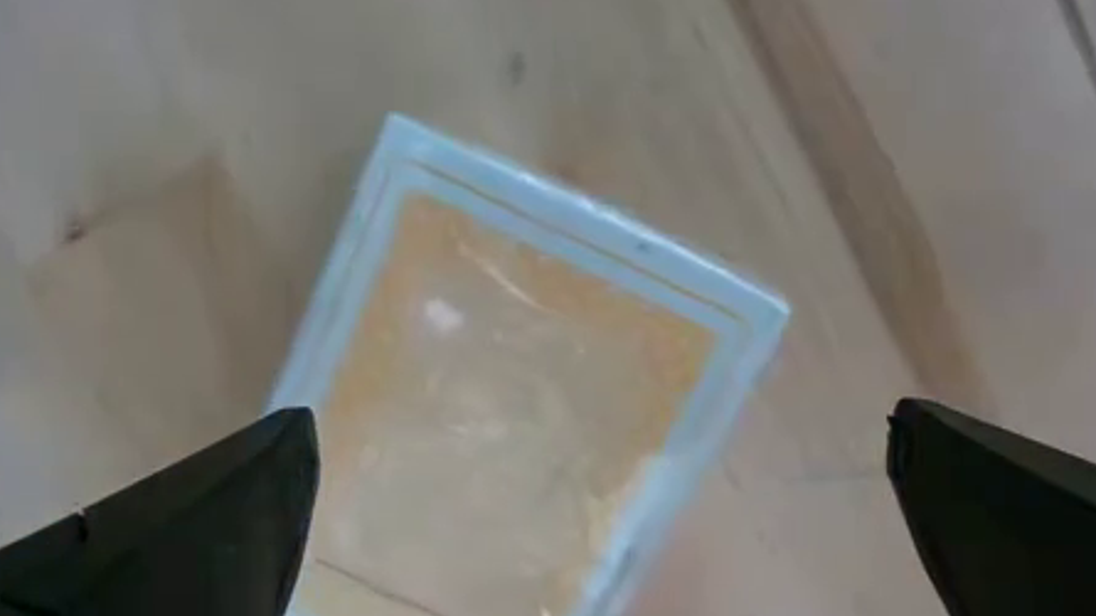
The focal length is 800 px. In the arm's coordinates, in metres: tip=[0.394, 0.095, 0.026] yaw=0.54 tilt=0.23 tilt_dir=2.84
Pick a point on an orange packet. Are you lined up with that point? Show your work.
Orange packet: pixel (513, 489)
Where the gripper would land: (637, 367)
Gap right in the picture ≈ -0.023 m
Gap up in the picture ≈ -0.026 m
Picture right, in the arm's axes = (cos(yaw), sin(yaw)) = (cos(0.54), sin(0.54)) = (0.858, 0.514)
Picture up, in the arm's axes = (-sin(yaw), cos(yaw)) = (-0.514, 0.858)
Move = gap right × picture right + gap up × picture up = -0.023 × (0.858, 0.514) + (-0.026) × (-0.514, 0.858) = (-0.006, -0.034) m
Goal = tip + move = (0.394, 0.095) + (-0.006, -0.034) = (0.388, 0.061) m
Distance to move = √((-0.006)² + (-0.034)²) = 0.035 m
Lined up (within 0.02 m)? 0.035 ≥ 0.02, so no
